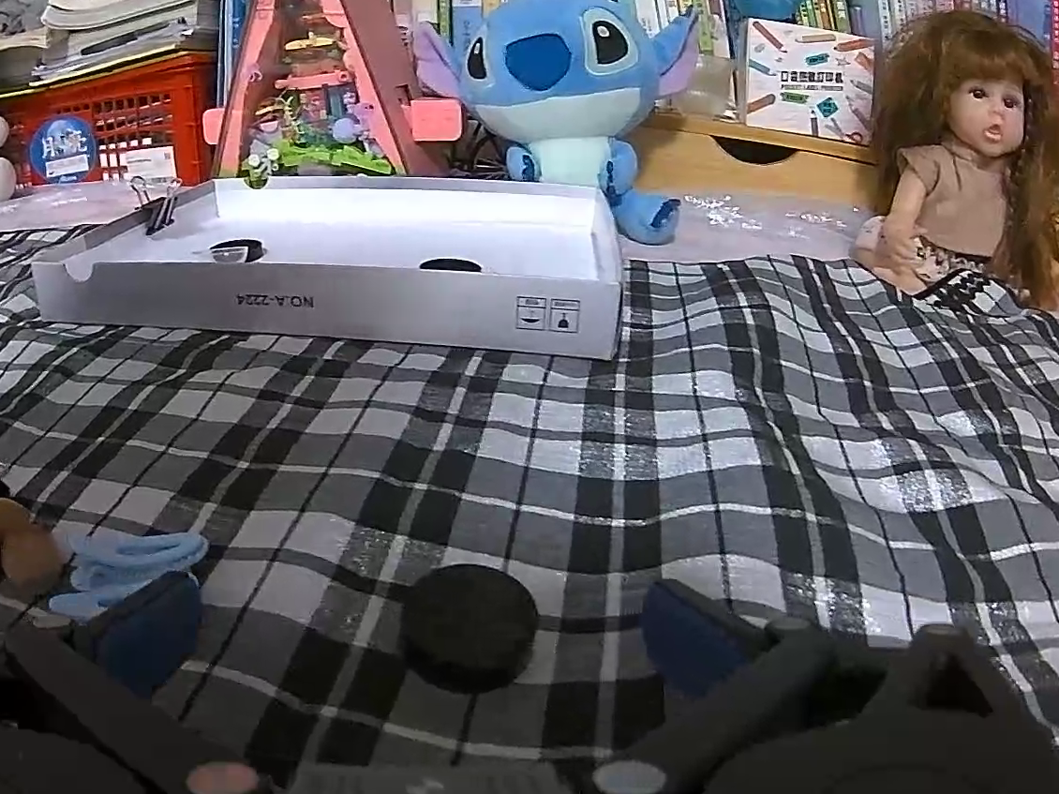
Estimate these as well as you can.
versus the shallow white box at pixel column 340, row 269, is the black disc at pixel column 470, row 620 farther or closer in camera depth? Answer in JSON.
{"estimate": "closer"}

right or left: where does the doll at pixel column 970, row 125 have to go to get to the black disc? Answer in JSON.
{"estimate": "left"}

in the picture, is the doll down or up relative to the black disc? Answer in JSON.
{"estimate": "up"}

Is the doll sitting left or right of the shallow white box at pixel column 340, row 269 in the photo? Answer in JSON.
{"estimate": "right"}

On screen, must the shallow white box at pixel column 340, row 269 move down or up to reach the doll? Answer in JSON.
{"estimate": "up"}

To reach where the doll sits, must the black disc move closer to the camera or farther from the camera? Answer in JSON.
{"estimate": "farther"}

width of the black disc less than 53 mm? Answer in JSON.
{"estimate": true}

